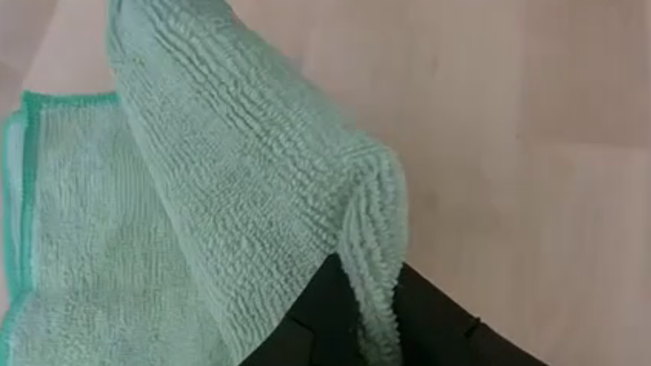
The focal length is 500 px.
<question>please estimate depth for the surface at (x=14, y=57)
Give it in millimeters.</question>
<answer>251 millimeters.</answer>
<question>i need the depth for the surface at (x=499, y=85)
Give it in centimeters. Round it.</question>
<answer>20 centimeters.</answer>
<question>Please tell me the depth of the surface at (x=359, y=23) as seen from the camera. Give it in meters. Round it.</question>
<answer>0.23 meters.</answer>
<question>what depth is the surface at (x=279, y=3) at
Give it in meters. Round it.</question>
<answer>0.24 meters.</answer>
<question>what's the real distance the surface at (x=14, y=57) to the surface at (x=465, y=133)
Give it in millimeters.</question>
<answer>224 millimeters.</answer>
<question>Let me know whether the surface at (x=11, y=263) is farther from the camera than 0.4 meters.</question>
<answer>No.</answer>
